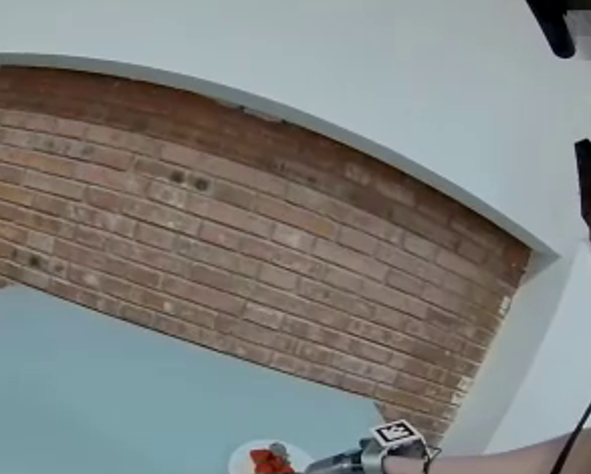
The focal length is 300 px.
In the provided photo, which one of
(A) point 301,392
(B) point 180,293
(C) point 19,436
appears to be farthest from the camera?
(B) point 180,293

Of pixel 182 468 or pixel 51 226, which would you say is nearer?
pixel 182 468

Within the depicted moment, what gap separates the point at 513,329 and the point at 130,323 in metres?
1.20

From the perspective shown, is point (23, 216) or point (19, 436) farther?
point (23, 216)

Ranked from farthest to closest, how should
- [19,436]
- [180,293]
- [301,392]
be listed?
[180,293], [301,392], [19,436]

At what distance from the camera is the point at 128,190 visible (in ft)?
2.61

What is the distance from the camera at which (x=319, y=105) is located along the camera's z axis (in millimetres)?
719

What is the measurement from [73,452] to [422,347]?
93.7cm

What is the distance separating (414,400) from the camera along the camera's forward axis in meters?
0.88

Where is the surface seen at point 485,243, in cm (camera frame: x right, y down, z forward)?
(60.2, -0.8, 90.9)

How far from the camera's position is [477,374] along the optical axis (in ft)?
2.96

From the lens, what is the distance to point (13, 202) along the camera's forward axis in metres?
0.75

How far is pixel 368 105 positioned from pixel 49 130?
34.35 inches

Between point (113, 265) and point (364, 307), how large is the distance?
0.73m

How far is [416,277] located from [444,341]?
244 mm

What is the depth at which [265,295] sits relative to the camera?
829mm

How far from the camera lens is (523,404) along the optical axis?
713 mm

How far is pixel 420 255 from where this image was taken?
88.3 centimetres

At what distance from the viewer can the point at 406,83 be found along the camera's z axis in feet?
2.42

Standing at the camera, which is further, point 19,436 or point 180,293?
point 180,293

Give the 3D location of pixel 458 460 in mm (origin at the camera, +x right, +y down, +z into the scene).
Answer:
(222, 275, 297)

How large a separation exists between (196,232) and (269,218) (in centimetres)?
19.9

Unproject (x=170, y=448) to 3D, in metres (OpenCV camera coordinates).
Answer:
(-0.198, 0.318, 0.369)
